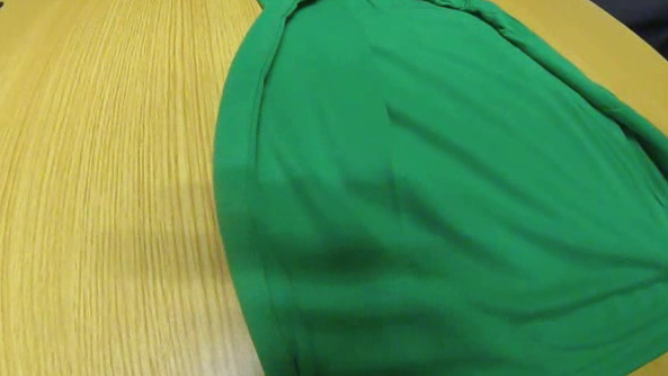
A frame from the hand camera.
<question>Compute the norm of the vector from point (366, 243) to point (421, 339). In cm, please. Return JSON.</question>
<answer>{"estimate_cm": 5.7}</answer>
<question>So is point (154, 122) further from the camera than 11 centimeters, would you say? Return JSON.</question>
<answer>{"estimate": true}</answer>
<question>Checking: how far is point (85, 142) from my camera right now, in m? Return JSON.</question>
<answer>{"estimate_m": 0.162}</answer>
